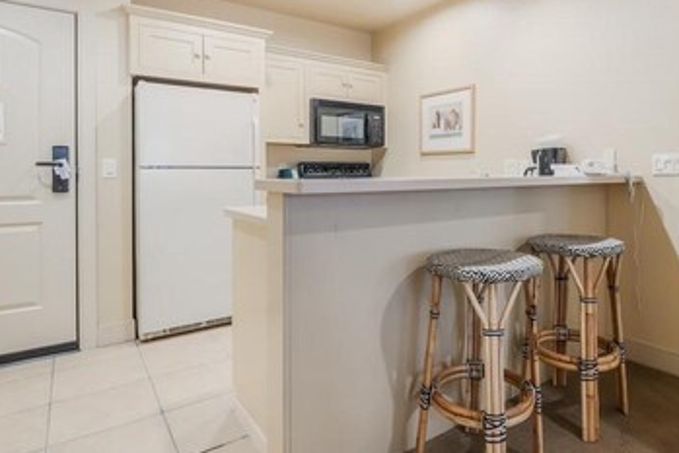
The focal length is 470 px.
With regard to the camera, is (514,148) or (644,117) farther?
(514,148)

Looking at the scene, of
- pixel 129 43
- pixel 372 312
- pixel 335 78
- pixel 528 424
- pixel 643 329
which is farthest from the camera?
pixel 335 78

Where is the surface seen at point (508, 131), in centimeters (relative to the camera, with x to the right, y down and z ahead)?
(123, -69, 313)

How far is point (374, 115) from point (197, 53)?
1.69 m

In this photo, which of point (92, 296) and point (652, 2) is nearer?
point (652, 2)

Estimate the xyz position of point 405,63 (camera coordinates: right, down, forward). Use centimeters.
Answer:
(64, -154, 416)

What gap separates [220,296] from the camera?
3.44 metres

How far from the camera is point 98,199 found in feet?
10.3

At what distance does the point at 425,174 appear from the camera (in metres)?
4.06

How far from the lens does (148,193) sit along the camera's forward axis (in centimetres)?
316

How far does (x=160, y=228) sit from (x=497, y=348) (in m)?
2.42

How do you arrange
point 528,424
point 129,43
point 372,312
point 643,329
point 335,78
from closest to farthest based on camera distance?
point 372,312, point 528,424, point 643,329, point 129,43, point 335,78

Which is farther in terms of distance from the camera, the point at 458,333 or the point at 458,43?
the point at 458,43

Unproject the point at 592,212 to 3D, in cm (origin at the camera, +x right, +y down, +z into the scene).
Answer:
(139, -7, 235)

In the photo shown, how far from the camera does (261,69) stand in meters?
3.49

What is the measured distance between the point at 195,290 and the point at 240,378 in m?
1.30

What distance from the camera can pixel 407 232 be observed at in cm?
167

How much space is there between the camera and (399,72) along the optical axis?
4256 millimetres

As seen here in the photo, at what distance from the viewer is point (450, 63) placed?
3.63 meters

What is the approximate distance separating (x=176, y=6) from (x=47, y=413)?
2.88 metres

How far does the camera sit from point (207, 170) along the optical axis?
3314 mm

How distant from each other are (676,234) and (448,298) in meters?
1.37

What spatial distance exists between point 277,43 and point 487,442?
3786 mm
